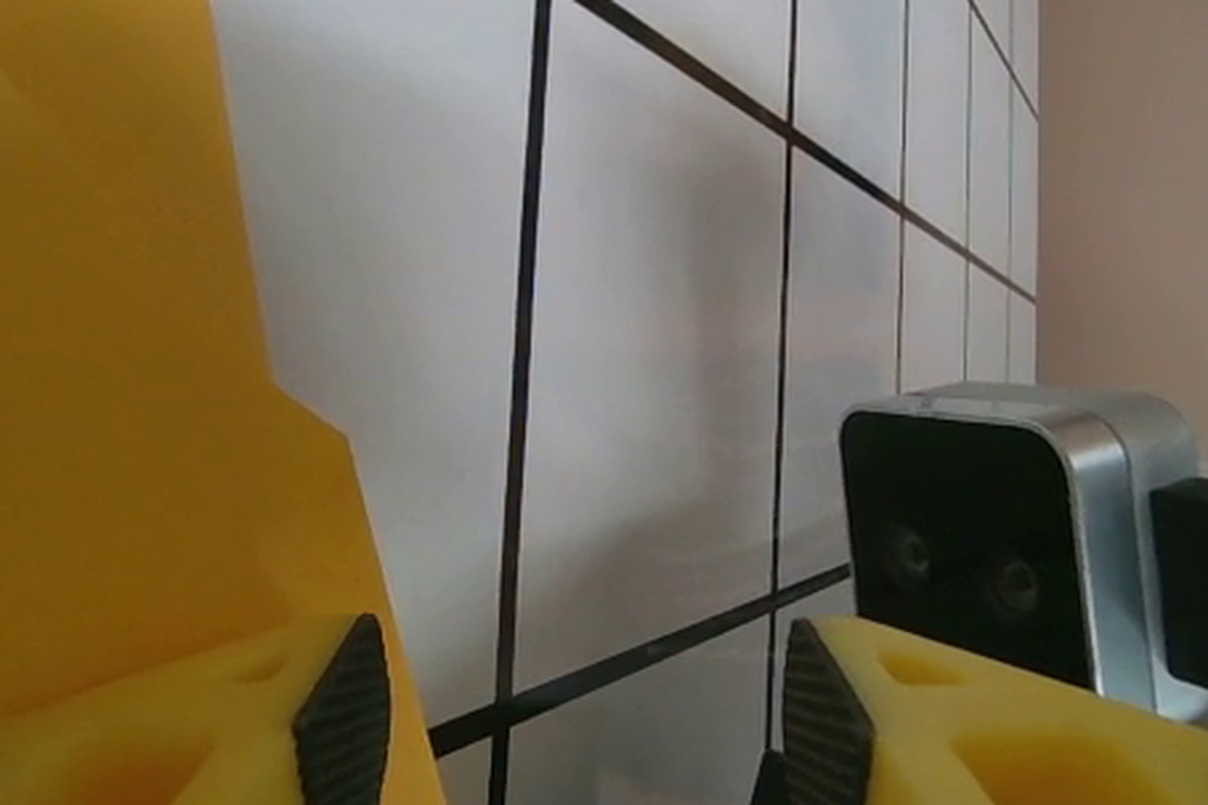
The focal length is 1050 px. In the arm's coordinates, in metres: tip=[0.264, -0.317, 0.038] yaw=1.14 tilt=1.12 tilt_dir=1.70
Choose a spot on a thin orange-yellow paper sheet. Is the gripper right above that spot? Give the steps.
Thin orange-yellow paper sheet: pixel (27, 479)
Where the gripper would land: (345, 617)
Gap right in the picture ≈ -0.035 m
Gap up in the picture ≈ 0.019 m
Picture right, in the arm's axes = (cos(yaw), sin(yaw)) = (cos(1.14), sin(1.14)) = (0.418, 0.909)
Picture up, in the arm's axes = (-sin(yaw), cos(yaw)) = (-0.909, 0.418)
Move = gap right × picture right + gap up × picture up = -0.035 × (0.418, 0.909) + 0.019 × (-0.909, 0.418) = (-0.032, -0.024) m
Goal = tip + move = (0.264, -0.317) + (-0.032, -0.024) = (0.232, -0.341) m
Distance to move = √((-0.032)² + (-0.024)²) = 0.040 m
Lined up (within 0.02 m)? 0.040 ≥ 0.02, so no
